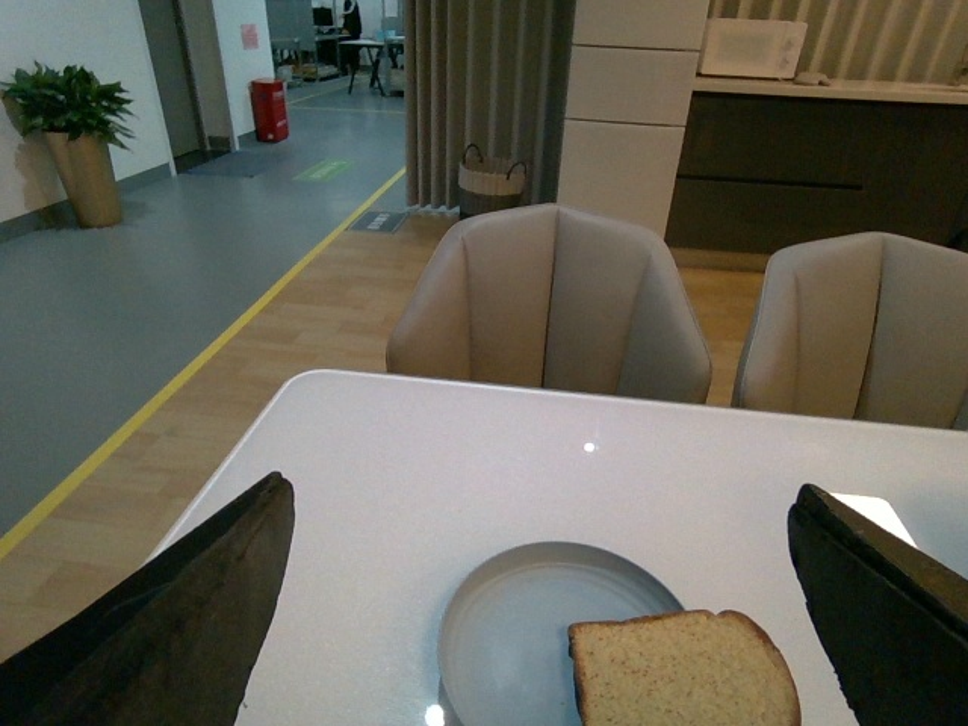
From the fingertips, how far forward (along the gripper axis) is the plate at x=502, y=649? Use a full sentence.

Looking down the gripper's axis, the fingertips are behind the plate at x=502, y=649 by 214 mm.

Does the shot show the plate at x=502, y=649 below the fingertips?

Yes.

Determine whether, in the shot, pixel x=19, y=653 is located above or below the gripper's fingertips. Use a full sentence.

Pixel x=19, y=653 appears below the gripper's fingertips in the shot.

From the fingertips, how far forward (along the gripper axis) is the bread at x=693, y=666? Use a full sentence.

Looking down the gripper's axis, the fingertips are behind the bread at x=693, y=666 by 177 mm.

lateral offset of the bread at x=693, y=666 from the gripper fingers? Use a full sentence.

The side-to-side move that centers the gripper on the bread at x=693, y=666 is 135 mm to the right.

